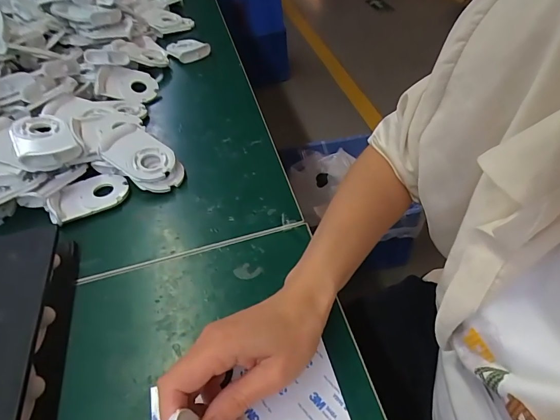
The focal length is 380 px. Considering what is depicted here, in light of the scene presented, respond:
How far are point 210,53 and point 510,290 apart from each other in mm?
690

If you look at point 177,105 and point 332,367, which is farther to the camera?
point 177,105

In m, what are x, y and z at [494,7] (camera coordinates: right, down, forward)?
(0.124, -0.117, 0.211)

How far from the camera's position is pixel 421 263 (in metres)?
0.56

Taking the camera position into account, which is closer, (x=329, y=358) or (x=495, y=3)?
(x=495, y=3)

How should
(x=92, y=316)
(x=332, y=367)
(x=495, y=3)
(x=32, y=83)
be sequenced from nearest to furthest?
(x=495, y=3), (x=332, y=367), (x=92, y=316), (x=32, y=83)

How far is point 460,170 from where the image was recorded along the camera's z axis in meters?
0.25

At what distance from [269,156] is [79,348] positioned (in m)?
0.28

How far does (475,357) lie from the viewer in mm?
263

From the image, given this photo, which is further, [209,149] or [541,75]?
[209,149]

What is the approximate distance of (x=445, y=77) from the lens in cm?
23.7

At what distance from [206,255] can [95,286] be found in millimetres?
106

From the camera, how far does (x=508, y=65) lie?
205 millimetres

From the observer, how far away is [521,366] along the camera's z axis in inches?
8.61

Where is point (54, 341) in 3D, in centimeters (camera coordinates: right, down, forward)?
(-18.6, 11.0, 33.2)

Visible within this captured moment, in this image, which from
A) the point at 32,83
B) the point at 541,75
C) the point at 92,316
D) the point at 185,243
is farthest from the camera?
the point at 32,83

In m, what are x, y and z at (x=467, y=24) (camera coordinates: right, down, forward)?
(0.114, -0.112, 0.222)

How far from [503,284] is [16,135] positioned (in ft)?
1.67

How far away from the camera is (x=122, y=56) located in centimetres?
62.7

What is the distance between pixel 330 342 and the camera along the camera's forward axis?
299 millimetres

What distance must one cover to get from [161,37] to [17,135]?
0.46m

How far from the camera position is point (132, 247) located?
400 millimetres

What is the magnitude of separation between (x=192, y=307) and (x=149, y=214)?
14.2 centimetres
